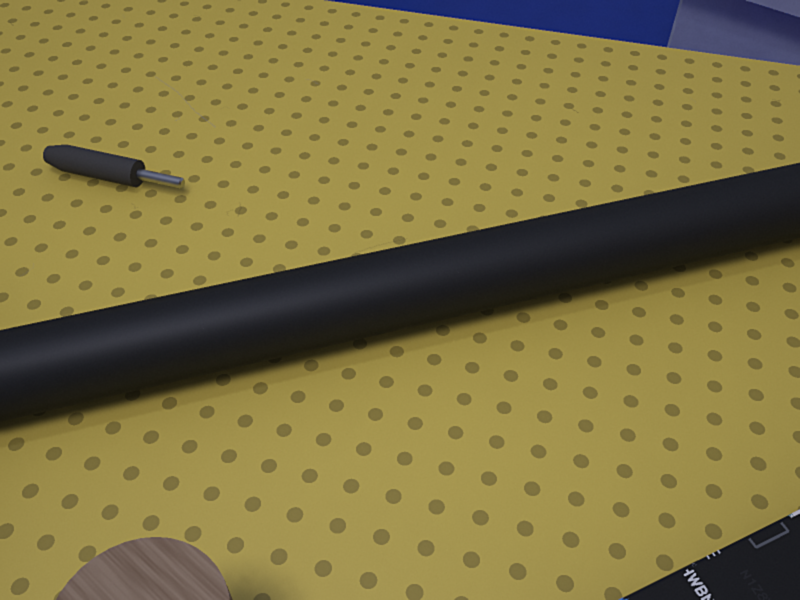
**Work out how far the spot at [191, 549] is from the camera's viewpoint. (Unit: millimeters)**
About 142 mm.

**Work out how far the plug at [105, 166] is from the camera's viewpoint. (Unit: millimeters)**
About 285 mm.

**Work out how far the spot at [335, 311] is from the camera's viewpoint. (Unit: millimeters)**
About 225 mm.

**Work out how far the spot at [642, 226] is from the camera's viewpoint. (Unit: millimeters)**
About 243 mm.

**Work out how far the spot at [703, 36] is from the camera's viewpoint. (Unit: millimeters)**
About 1296 mm.

**Work out how far the spot at [149, 354] is from the camera's viewpoint. (Unit: millimeters)**
About 215 mm.

**The plug at [105, 166] is how far from the spot at [77, 395]? (Unit: millimeters)**
About 103 mm.

